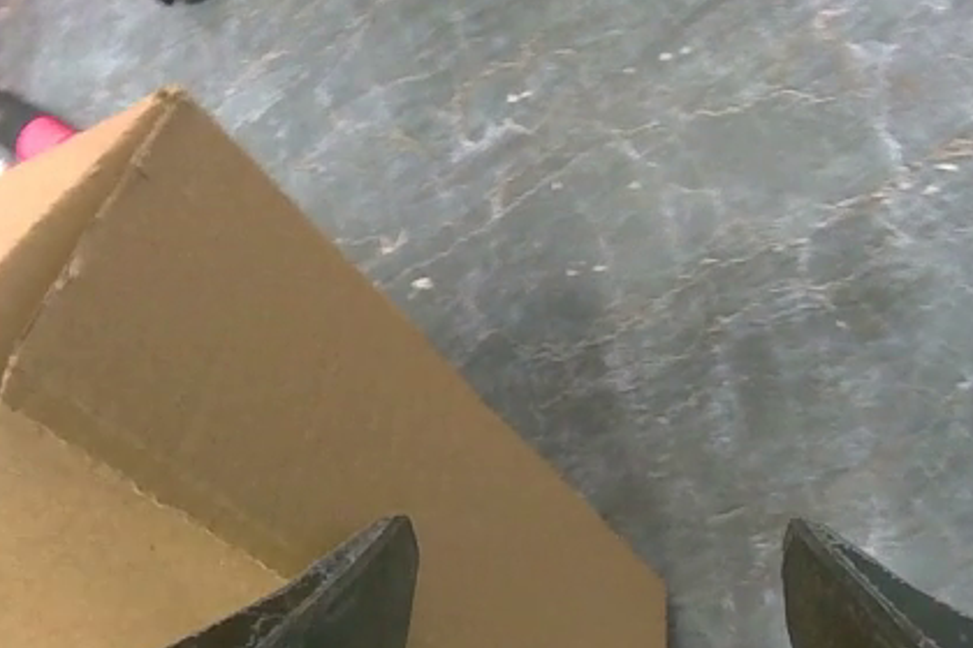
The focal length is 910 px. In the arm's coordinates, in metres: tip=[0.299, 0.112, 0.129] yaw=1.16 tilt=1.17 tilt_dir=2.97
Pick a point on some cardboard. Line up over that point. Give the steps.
Cardboard: pixel (147, 399)
Where the gripper would land: (809, 574)
Gap right in the image: about -0.038 m
Gap up in the image: about 0.016 m
Image right, in the arm's axes = (cos(yaw), sin(yaw)) = (cos(1.16), sin(1.16)) = (0.399, 0.917)
Image up, in the arm's axes = (-sin(yaw), cos(yaw)) = (-0.917, 0.399)
Move = gap right * image right + gap up * image up = -0.038 * (0.399, 0.917) + 0.016 * (-0.917, 0.399) = (-0.030, -0.028) m
Target = tip + move = (0.299, 0.112) + (-0.030, -0.028) = (0.269, 0.084) m
Distance to move = sqrt((-0.030)^2 + (-0.028)^2) = 0.041 m
Lined up before moving (within 0.02 m)? 0.041 >= 0.02, so no
